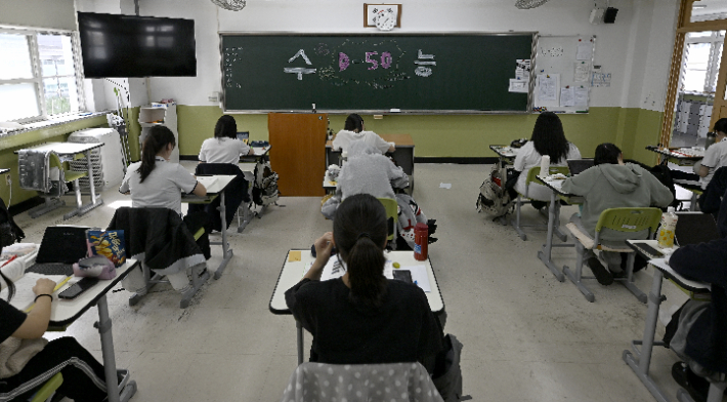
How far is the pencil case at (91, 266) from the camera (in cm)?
228.7
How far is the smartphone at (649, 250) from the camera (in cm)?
279.6
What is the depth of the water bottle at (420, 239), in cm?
252.5
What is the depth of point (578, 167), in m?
4.207
